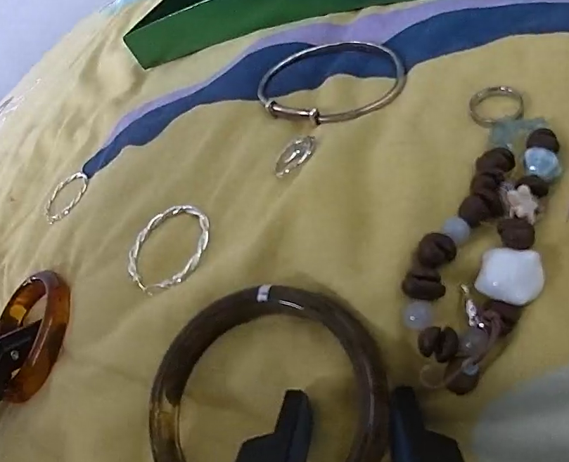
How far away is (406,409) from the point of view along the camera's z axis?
0.290 ft

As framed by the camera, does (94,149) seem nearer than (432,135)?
No

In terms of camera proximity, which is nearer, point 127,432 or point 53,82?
point 127,432

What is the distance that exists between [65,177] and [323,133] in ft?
0.681

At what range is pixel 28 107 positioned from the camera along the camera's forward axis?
1.748 feet

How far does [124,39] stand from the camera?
29.8 cm

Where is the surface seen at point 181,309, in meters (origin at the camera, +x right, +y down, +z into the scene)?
(-0.036, 0.027, 0.147)

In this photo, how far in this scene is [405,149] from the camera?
0.479ft

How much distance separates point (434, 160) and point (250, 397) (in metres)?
0.095

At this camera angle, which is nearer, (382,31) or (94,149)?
(382,31)

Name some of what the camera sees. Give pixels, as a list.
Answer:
- dark brown bangle (267, 412)
- thin metal bangle (332, 81)
- brown bead bracelet (486, 243)

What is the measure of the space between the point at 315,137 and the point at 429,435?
4.88 inches

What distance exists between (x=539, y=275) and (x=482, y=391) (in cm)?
3.1

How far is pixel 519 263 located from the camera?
0.299 ft

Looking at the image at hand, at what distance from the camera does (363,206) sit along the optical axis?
5.38 inches

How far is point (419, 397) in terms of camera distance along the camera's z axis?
9.2cm

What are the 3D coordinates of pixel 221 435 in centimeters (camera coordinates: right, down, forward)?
(-2.0, 5.8, 11.4)

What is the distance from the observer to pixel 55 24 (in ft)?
5.635
